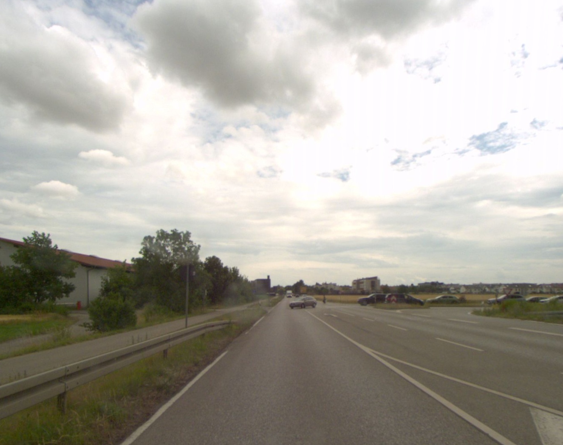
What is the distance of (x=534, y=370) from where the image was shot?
7332 mm

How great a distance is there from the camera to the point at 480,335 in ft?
43.9

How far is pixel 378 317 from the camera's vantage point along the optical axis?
949 inches

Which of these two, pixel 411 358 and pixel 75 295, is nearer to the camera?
pixel 411 358

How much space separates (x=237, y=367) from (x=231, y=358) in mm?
1442

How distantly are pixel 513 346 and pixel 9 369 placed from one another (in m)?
14.1

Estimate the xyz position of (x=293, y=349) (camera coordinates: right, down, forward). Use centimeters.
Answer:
(39, 387, 1140)

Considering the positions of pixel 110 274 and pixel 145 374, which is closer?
pixel 145 374

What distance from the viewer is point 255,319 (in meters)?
23.3

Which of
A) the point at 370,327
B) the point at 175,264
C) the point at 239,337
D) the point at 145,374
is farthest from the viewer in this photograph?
the point at 175,264

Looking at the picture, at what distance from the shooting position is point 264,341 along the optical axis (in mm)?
13969

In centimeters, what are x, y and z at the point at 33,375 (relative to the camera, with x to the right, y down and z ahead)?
(-596, 365, 879)

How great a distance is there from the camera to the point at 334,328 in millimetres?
17859

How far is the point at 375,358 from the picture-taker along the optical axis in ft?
30.5

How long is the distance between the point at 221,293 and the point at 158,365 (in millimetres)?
54580

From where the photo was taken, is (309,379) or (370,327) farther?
(370,327)

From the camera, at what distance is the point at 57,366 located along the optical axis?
1010 centimetres

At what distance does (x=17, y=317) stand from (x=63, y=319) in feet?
12.5

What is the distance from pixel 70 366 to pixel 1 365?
2.39 meters

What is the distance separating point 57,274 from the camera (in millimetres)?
43378

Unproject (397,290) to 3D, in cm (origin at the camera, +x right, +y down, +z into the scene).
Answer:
(1128, 645, 3668)

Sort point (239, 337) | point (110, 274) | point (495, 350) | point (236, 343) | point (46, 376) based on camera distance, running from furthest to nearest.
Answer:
point (110, 274)
point (239, 337)
point (236, 343)
point (495, 350)
point (46, 376)

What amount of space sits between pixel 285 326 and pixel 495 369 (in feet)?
44.6
